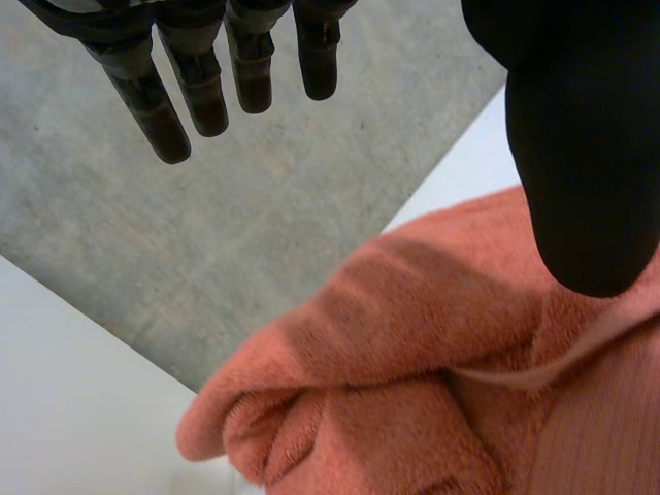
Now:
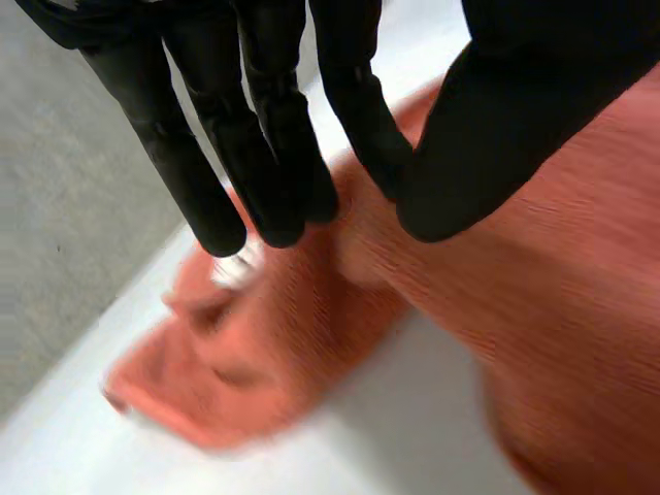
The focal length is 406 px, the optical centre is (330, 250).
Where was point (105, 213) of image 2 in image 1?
[407, 87]
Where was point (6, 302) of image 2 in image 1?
[313, 184]
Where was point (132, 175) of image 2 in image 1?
[435, 43]
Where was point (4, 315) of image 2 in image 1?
[311, 198]
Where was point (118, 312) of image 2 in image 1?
[429, 197]
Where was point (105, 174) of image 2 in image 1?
[408, 41]
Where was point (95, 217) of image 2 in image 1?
[397, 90]
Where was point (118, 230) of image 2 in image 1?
[419, 108]
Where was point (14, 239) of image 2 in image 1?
[322, 113]
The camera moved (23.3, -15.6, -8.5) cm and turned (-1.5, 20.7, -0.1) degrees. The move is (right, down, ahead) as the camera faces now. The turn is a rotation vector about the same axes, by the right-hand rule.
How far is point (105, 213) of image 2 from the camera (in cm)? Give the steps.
In image 1: (407, 87)
Lens distortion: small
Corrected for the turn = (407, 87) rotated by (1.5, -20.7, 0.1) degrees = (259, 75)
Shift in x = 259 - 105 = 154 px
Pixels from centre = 259 - 330 = -71 px
Depth = (focal length × move right - pixels from centre × move ahead) / shift = (406 × 23.3 - (-71) × (-8.5)) / 154 = (9459.8 - 603.5) / 154 = 8856.3 / 154 = 57.5 cm
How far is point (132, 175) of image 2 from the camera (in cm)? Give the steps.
In image 1: (435, 43)
Lens distortion: small
Corrected for the turn = (435, 43) rotated by (1.5, -20.7, 0.1) degrees = (287, 35)
Shift in x = 287 - 132 = 155 px
Pixels from centre = 287 - 330 = -43 px
Depth = (focal length × move right - pixels from centre × move ahead) / shift = (406 × 23.3 - (-43) × (-8.5)) / 155 = (9459.8 - 365.5) / 155 = 9094.3 / 155 = 58.7 cm
